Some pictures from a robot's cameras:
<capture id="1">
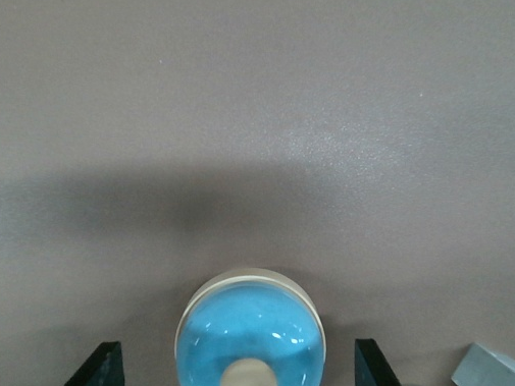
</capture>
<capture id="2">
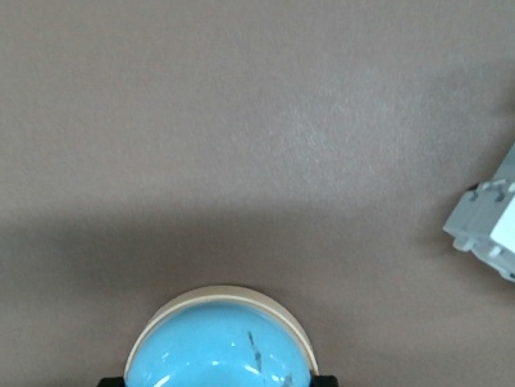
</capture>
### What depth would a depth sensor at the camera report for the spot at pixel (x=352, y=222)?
It's roughly 16.9 centimeters from the lens.

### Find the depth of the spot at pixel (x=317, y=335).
The depth is 16.8 centimeters.

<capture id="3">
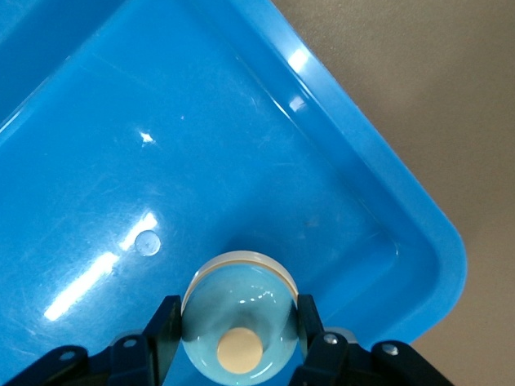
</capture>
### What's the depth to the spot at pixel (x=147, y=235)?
I'd say 19.1 centimeters.

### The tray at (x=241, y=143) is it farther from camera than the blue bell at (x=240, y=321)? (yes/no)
yes

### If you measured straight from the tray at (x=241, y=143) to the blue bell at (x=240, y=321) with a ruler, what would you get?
Just about 9.7 centimeters.

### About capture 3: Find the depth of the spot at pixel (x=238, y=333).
I'd estimate 13.0 centimeters.

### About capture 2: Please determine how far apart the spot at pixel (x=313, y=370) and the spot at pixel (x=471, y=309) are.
roughly 6.0 centimeters

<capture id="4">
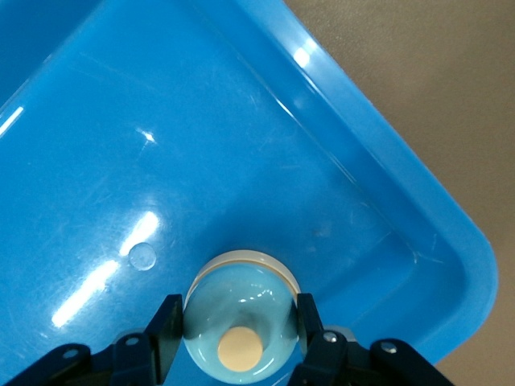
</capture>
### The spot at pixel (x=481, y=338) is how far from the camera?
I'd say 17.8 centimeters.

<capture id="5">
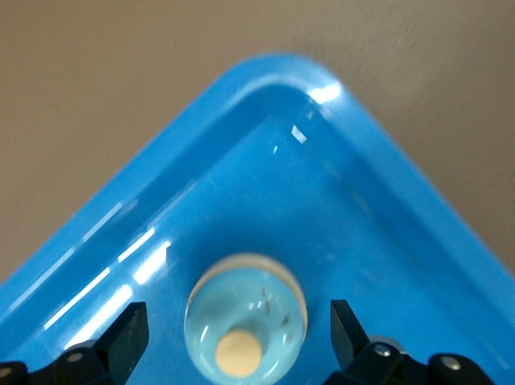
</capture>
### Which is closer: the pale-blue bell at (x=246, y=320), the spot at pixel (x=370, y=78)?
Looks like the pale-blue bell at (x=246, y=320).

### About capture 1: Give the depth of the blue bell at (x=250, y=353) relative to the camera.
It's about 13.6 centimeters away.

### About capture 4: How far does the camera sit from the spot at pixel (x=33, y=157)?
Estimated at 16.8 centimeters.

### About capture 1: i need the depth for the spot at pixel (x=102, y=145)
17.0 centimeters, roughly.

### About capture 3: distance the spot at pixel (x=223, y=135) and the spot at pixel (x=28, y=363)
Somewhere around 19.3 centimeters.

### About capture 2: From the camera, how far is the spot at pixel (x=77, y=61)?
16.7 centimeters, roughly.

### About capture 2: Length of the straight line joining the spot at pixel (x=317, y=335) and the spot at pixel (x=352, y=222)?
I'd say 4.1 centimeters.

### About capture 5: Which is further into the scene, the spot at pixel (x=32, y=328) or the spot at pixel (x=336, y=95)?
Farther: the spot at pixel (x=32, y=328)

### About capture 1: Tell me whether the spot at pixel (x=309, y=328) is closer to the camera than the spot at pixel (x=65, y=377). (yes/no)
yes

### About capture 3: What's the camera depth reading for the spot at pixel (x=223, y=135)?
The spot at pixel (x=223, y=135) sits about 18.3 centimeters away.

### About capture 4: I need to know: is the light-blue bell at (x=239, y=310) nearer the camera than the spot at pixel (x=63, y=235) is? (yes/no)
yes

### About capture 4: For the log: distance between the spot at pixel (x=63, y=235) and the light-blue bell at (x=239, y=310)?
Straight line: 11.2 centimeters.

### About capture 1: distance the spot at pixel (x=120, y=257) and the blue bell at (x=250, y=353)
Around 7.3 centimeters, point to point.

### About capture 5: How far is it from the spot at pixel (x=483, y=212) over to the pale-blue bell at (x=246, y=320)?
Estimated: 14.0 centimeters.

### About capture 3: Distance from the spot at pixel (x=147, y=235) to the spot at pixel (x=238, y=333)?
About 9.1 centimeters.

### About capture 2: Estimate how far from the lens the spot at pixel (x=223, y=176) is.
16.8 centimeters or so.

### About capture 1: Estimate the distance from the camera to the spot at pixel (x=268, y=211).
17.1 centimeters from the camera.

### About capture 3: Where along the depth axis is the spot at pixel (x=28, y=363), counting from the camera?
About 20.2 centimeters from the camera.

